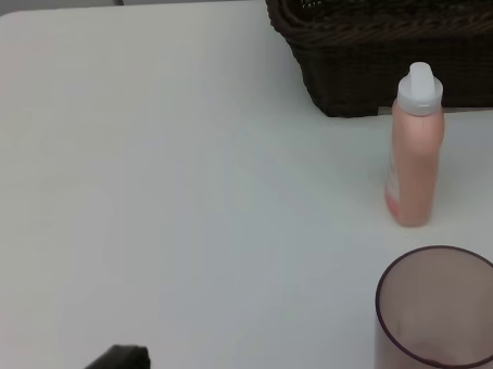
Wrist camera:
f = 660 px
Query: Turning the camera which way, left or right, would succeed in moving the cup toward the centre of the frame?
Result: Right
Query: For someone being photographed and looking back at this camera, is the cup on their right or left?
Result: Left
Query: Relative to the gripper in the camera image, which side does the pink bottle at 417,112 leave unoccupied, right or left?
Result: Left
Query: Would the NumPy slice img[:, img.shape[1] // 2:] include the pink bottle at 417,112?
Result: Yes
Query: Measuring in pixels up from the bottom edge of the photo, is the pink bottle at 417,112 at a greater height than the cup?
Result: Yes
